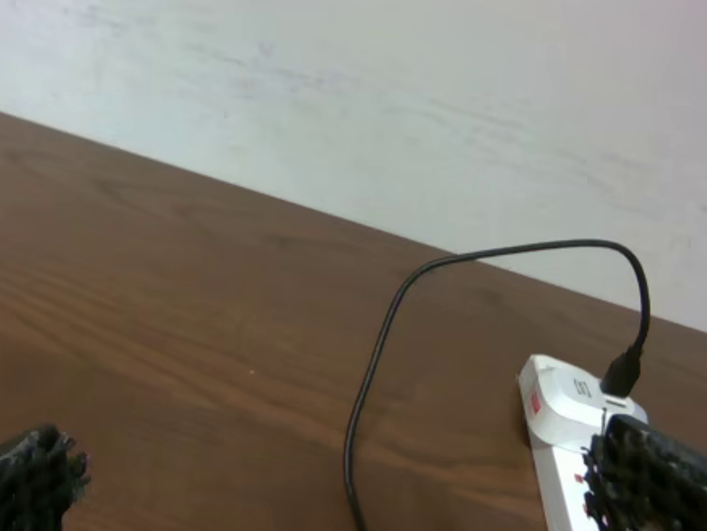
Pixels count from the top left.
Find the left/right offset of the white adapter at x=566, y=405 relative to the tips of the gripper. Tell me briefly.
150 mm to the right.
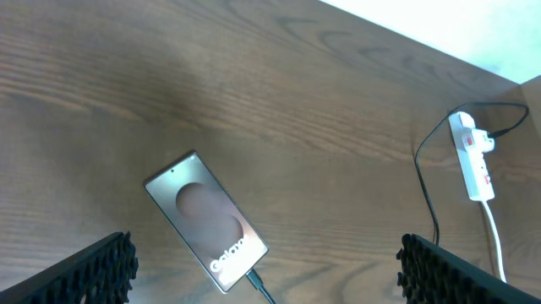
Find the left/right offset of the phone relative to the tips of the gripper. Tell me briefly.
66 mm to the left.
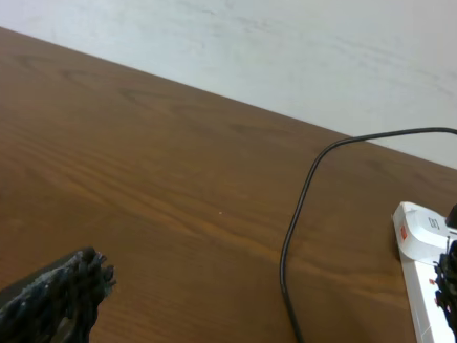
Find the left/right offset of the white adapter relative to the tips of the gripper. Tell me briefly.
150 mm to the right.
